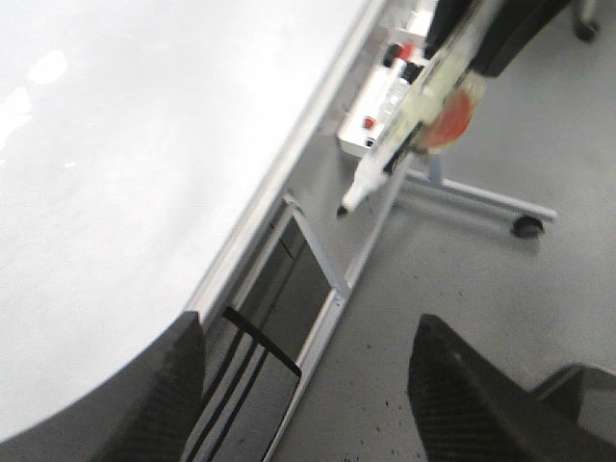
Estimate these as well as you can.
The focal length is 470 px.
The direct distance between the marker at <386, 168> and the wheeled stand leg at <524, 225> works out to 42 inches.
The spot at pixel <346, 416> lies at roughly 41 inches from the camera.
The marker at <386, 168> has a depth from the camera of 8 inches.
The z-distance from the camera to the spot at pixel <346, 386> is 43 inches.
